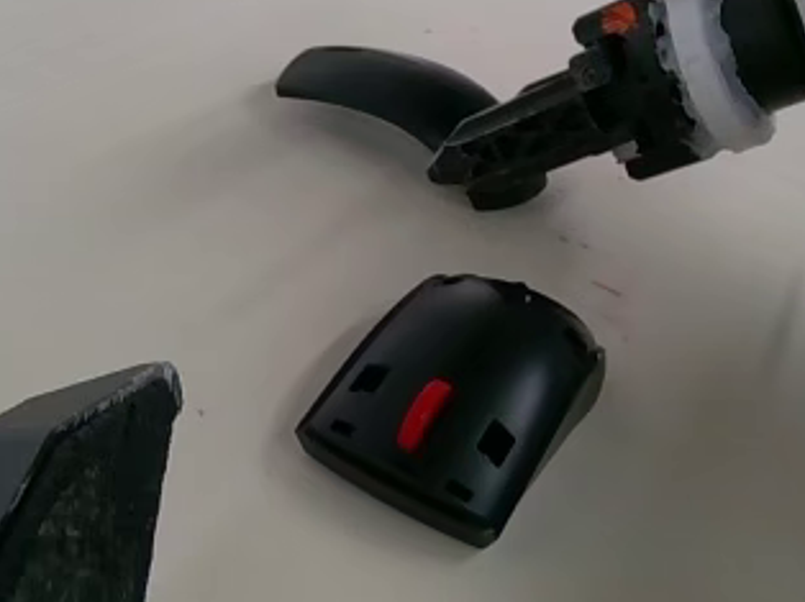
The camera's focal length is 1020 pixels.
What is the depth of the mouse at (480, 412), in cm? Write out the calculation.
Actual size ≈ 5.6 cm
Opposite edges: (369, 333), (547, 460)
Size in the image = sqrt((547 - 369)^2 + (460 - 333)^2) = 219 px
Depth = focal length * actual size / size in the image = 1020 * 5.6 / 219 = 26.1 cm
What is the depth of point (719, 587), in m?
0.247
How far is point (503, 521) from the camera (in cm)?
23.8
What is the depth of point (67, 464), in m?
0.075
